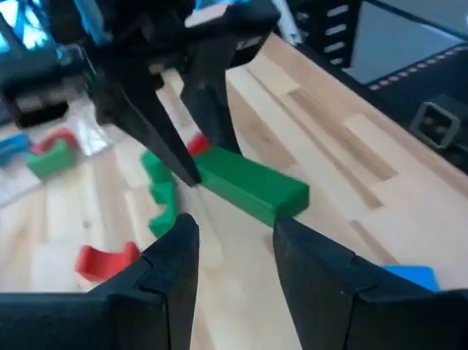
Q1. Quick one: is the green block at pixel (269, 196) under 2 inches wide? Return a boolean.
A1. True

Q2. When you look at this photo, can you tell me which of the two, the green block at pixel (269, 196) or the blue block at pixel (11, 146), is positioned farther away from the camera that took it?
A2. The blue block, I'd say.

